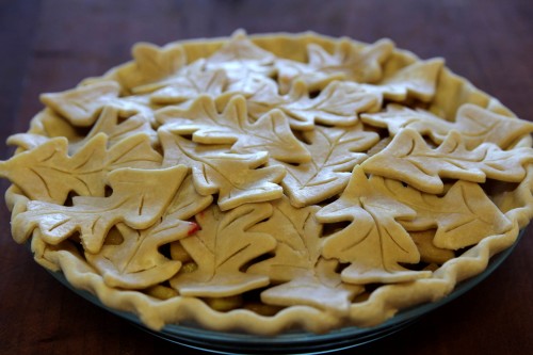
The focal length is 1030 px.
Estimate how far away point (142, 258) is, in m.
0.46
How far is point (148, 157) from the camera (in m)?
0.51
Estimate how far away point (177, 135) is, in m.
0.52
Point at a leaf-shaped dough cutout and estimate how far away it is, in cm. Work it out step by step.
Location: (103, 212)
Opposite edges: (14, 236), (180, 182)
Apparent span = √((180 - 14)² + (236 - 182)²) = 175 px
Physical span ≈ 8.2 cm
Depth = focal length × physical span / apparent span = 1030 × 8.2 / 175 = 48.3 cm
